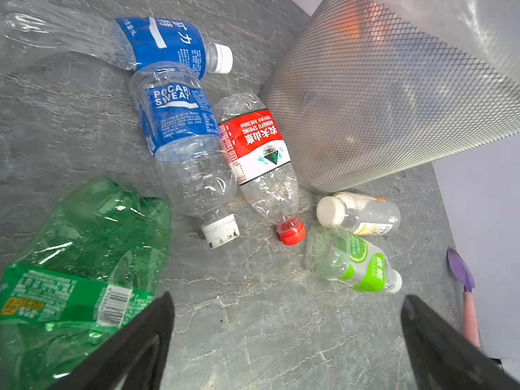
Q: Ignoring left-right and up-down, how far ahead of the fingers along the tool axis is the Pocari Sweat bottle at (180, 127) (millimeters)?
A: 137
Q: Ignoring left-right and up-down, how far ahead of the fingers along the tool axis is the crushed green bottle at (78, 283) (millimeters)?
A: 52
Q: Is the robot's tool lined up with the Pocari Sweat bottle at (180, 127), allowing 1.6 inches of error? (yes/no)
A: No.
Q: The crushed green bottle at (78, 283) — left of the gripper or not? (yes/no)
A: Yes.
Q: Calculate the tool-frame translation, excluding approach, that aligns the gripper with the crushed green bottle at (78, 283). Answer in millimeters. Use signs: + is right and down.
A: -135, 43
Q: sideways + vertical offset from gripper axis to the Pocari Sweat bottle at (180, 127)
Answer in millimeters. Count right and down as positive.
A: -83, -34
